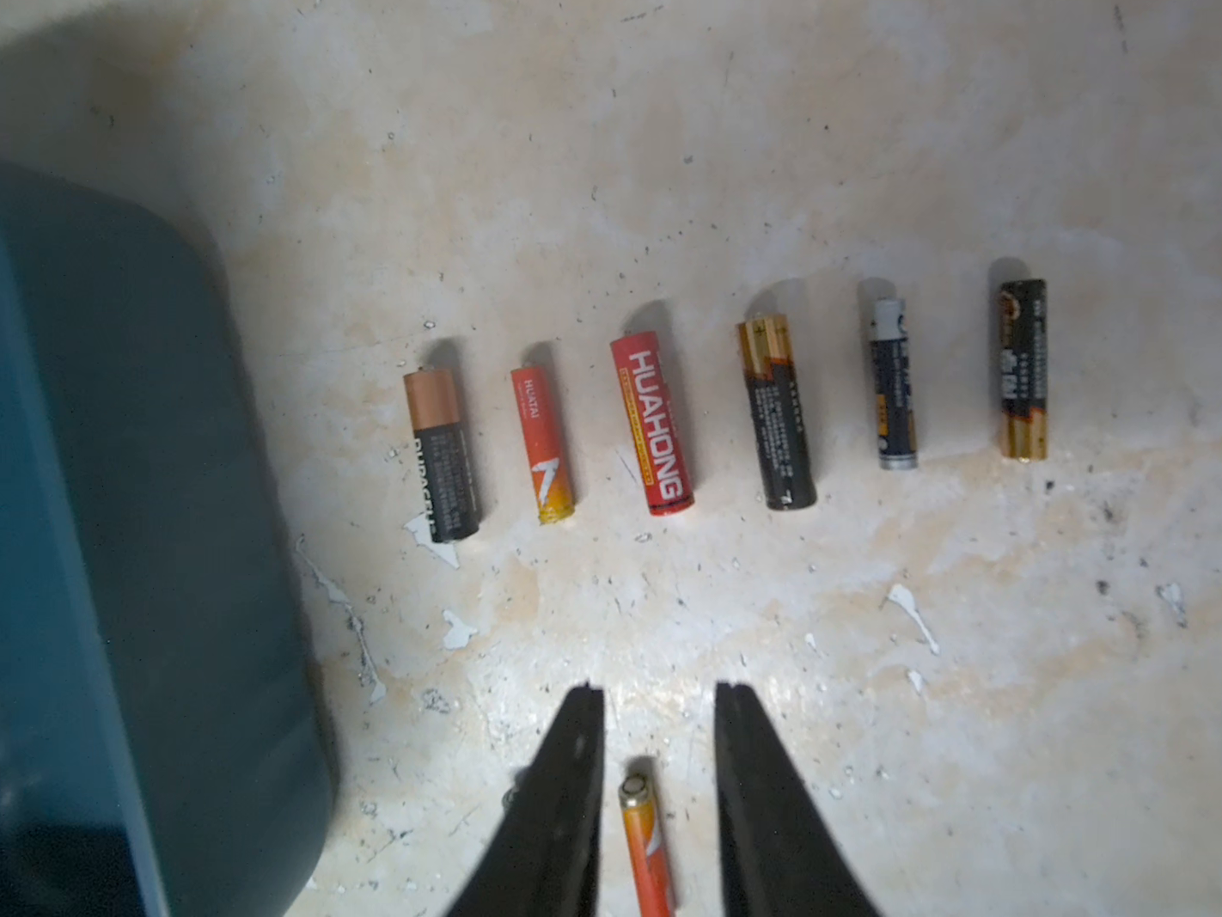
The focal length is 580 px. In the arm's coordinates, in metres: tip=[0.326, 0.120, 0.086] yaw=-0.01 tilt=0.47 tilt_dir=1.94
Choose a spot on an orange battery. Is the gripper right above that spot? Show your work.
Orange battery: pixel (645, 840)
Where the gripper would land: (697, 572)
Error right in the picture ~ -0.013 m
Error up in the picture ~ -0.073 m
Picture right, in the arm's axes = (cos(yaw), sin(yaw)) = (cos(-0.01), sin(-0.01)) = (1.000, -0.010)
Picture up, in the arm's axes = (-sin(yaw), cos(yaw)) = (0.010, 1.000)
Move = error right * picture right + error up * picture up = -0.013 * (1.000, -0.010) + (-0.073) * (0.010, 1.000) = (-0.014, -0.073) m
New position = tip + move = (0.326, 0.120) + (-0.014, -0.073) = (0.312, 0.047) m
Distance to move = sqrt((-0.014)**2 + (-0.073)**2) = 0.074 m
Lined up (within 0.02 m)? 0.074 >= 0.02, so no
